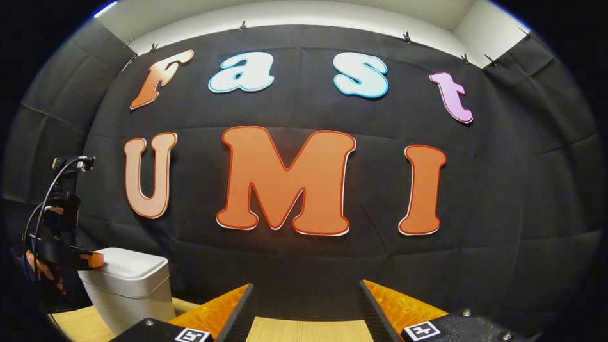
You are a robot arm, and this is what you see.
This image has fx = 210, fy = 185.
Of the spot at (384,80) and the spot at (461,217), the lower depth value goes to the spot at (461,217).
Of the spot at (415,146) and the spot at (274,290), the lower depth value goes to the spot at (274,290).
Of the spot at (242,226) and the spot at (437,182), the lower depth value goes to the spot at (242,226).
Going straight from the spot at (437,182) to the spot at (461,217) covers 9in.
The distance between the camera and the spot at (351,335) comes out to 20in.
